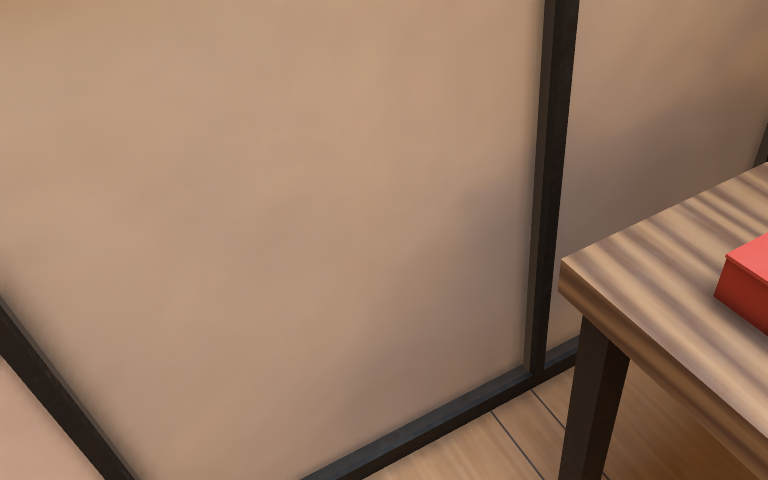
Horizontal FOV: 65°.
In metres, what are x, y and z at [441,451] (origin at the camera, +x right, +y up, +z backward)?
(0.147, -0.540, -1.547)

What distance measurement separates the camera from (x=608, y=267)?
892 mm

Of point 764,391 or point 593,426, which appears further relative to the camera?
point 593,426

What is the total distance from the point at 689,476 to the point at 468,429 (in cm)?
52.6

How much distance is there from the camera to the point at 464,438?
156.7cm

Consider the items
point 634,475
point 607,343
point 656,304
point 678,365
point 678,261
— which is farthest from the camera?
point 634,475

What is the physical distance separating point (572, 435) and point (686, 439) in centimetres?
50.6

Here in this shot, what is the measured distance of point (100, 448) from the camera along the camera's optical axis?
104.6 centimetres

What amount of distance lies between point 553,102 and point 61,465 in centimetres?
107.4

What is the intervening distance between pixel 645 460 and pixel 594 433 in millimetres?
460

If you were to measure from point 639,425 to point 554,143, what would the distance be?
32.73 inches

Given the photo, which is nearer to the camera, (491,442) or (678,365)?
(678,365)

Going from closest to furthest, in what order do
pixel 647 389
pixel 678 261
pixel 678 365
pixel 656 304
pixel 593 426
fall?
pixel 678 365 → pixel 656 304 → pixel 678 261 → pixel 593 426 → pixel 647 389

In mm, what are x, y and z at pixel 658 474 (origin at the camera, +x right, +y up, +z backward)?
(652, -557, -1439)

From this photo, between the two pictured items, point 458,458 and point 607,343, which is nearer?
point 607,343

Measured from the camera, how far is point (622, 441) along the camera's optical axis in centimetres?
151.2

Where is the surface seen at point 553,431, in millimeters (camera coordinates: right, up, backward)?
(434, -491, -1553)

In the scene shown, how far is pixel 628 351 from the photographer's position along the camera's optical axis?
2.784 feet

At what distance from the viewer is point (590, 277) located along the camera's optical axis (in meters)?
0.881

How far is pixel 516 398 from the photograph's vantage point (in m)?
1.638

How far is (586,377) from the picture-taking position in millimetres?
1045

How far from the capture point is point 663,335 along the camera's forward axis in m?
0.790

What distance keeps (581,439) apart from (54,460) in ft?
3.100
